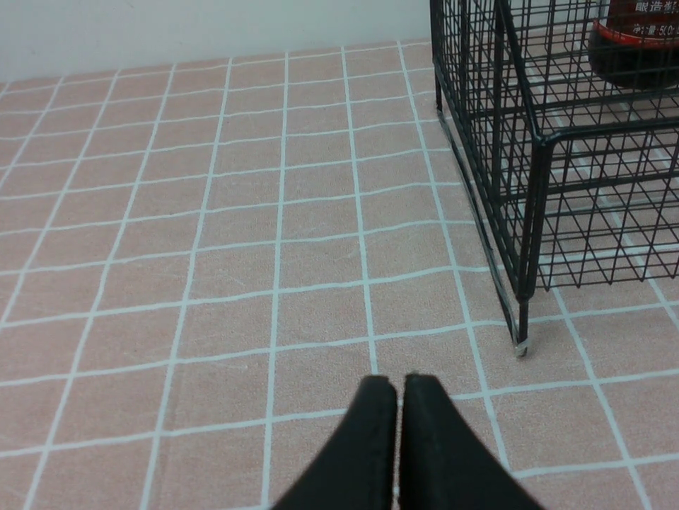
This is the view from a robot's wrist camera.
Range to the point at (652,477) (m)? approx. 0.247 metres
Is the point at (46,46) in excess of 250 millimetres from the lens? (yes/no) yes
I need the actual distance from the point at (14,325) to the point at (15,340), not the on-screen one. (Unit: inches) approx. 0.5 inches
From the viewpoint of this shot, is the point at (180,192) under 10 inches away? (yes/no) no
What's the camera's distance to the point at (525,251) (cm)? approx. 26.0 centimetres
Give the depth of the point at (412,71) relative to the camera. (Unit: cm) approx. 52.7 centimetres
